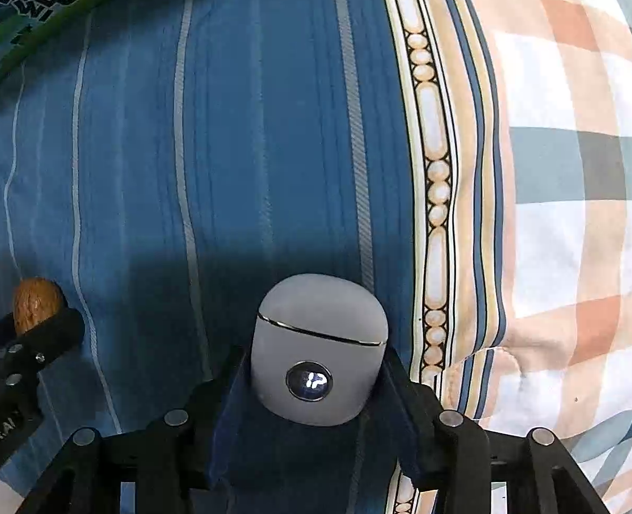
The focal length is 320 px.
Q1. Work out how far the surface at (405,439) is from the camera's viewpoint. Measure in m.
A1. Maybe 0.070 meters.

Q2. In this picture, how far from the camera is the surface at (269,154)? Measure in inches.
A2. Estimated at 4.4 inches.

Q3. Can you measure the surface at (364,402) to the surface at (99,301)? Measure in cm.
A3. 12.5 centimeters or so.

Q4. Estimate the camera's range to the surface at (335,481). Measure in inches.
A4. 5.0 inches.

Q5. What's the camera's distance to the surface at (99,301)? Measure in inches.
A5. Depth: 5.0 inches.

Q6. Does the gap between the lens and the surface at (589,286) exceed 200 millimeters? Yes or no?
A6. No.

